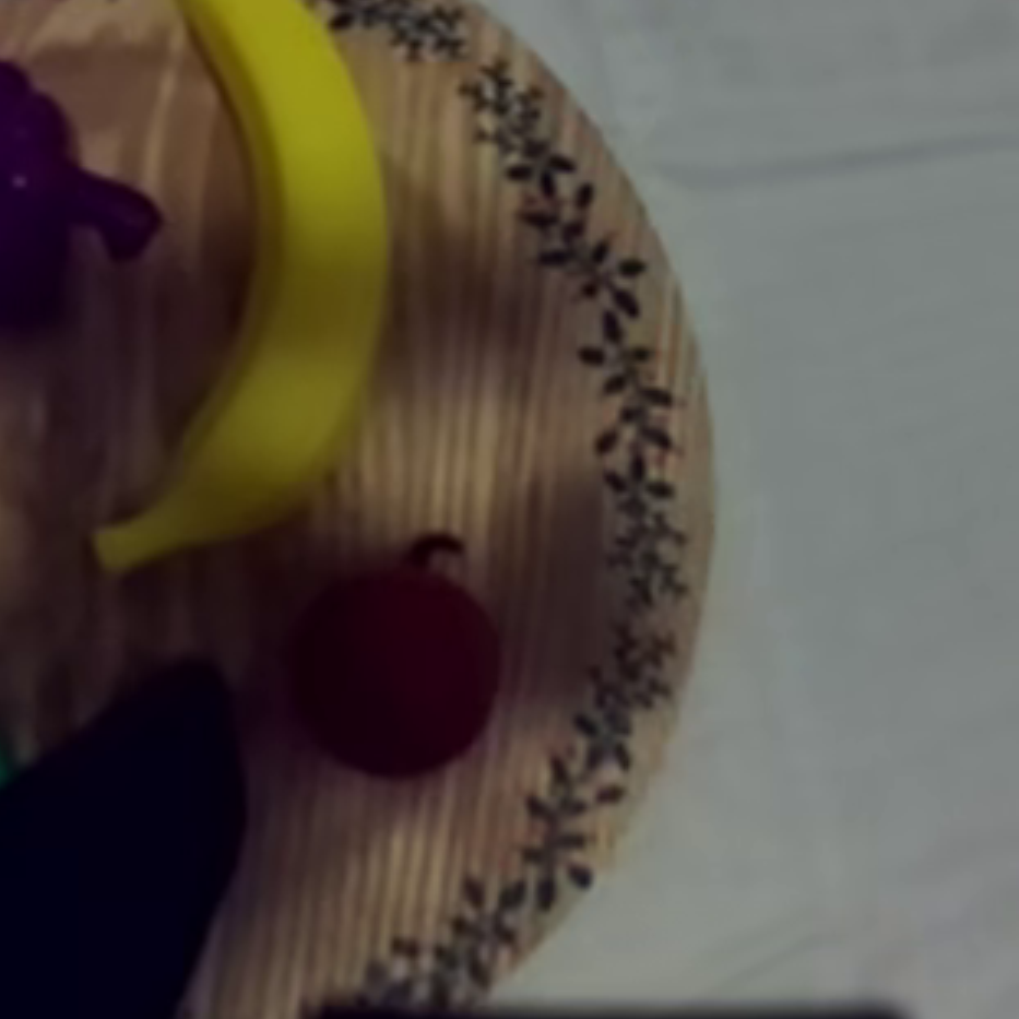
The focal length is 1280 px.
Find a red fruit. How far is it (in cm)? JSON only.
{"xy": [398, 647], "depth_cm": 26.1}
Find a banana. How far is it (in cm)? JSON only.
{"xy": [276, 417], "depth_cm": 26.4}
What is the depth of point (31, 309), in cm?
26.8
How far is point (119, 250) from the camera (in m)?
0.267
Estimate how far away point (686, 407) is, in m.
0.330
